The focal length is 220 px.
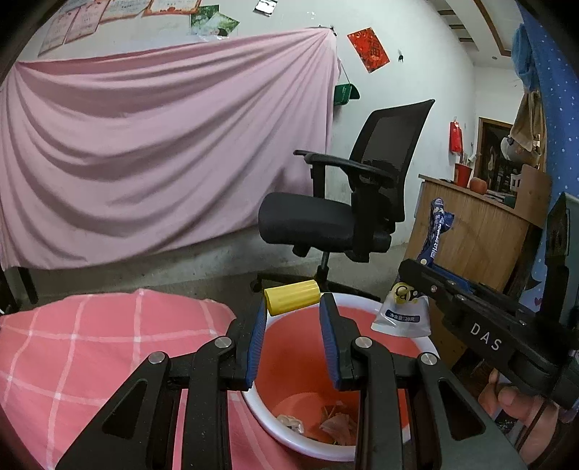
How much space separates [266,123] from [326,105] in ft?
1.147

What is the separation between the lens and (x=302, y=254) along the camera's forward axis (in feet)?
2.765

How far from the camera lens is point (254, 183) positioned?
1.014m

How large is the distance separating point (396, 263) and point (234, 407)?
1.646 meters

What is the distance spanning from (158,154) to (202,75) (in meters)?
0.397

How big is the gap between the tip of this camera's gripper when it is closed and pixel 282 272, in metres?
1.189

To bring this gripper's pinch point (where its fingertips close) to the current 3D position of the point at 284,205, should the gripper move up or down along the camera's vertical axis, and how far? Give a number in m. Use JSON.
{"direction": "up", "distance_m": 0.174}

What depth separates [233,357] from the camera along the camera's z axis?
74mm

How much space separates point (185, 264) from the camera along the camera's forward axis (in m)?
1.061

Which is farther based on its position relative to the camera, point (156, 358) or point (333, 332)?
point (333, 332)

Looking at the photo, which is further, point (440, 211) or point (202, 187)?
point (202, 187)

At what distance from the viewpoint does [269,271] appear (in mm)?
1306

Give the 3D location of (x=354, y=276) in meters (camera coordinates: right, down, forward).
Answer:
(0.401, 0.199, 1.346)

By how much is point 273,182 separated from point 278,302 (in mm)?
1002

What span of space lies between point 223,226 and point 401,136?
0.841m

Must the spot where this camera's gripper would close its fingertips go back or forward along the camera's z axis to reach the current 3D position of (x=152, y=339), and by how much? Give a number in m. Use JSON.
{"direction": "forward", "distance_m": 0.082}

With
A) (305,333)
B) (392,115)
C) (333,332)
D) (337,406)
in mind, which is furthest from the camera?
(392,115)

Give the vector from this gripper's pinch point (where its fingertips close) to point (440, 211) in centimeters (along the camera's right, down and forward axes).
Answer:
(13.9, -6.5, 4.1)

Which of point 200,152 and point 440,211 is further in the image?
point 200,152

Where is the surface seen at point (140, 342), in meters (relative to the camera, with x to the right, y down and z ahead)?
(-0.181, 0.119, 0.203)

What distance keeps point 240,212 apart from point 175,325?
0.836 m

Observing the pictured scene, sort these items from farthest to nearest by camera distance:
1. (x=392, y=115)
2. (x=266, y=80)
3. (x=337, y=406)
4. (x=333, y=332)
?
(x=266, y=80) > (x=392, y=115) > (x=337, y=406) > (x=333, y=332)

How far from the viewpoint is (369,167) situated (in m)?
0.471

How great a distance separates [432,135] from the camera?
1665mm

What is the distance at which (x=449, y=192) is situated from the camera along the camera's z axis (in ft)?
1.773

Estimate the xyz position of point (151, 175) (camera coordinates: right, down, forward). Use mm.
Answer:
(-577, -287, 760)

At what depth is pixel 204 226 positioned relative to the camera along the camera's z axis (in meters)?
0.977
